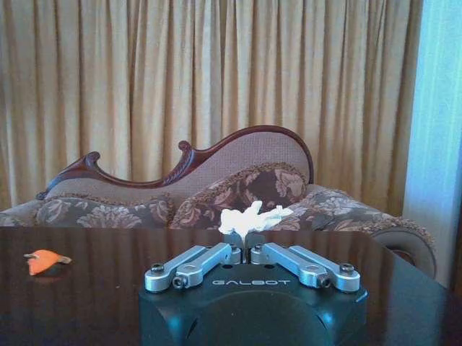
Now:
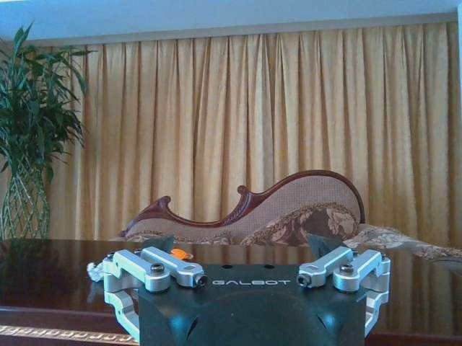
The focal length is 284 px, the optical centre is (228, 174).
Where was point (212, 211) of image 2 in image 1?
[152, 169]
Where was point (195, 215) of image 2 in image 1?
[134, 173]
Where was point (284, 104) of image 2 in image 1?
[236, 47]
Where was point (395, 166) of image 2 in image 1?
[347, 123]
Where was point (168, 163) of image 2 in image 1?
[100, 112]
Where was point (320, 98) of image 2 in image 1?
[275, 43]
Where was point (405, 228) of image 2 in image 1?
[350, 187]
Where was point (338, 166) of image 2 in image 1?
[290, 121]
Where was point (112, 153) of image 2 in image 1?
[26, 96]
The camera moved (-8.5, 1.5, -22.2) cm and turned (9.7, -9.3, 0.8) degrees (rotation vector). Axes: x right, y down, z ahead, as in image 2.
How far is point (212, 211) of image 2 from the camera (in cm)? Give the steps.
In image 1: (152, 169)
Lens distortion: small
Without the rotation = (152, 169) rotated by (-9.7, 9.3, -0.8) degrees = (200, 218)
Shift in x = 200 − 212 = -12 px
Pixels from centre = 200 − 228 = -28 px
Depth = (focal length × move right − pixels from centre × move ahead) / shift = (284 × (-8.5) − (-28) × (-22.2)) / (-12) = (-2414 − 621.6) / (-12) = -3035.6 / (-12) = 253.0 cm
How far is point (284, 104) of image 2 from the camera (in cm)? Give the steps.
In image 1: (236, 47)
Lens distortion: small
Without the rotation = (236, 47) rotated by (-9.7, 9.3, -0.8) degrees = (280, 99)
Shift in y = 99 − 104 = -5 px, too small to triangulate
Depth by eye ≈ 252.2 cm
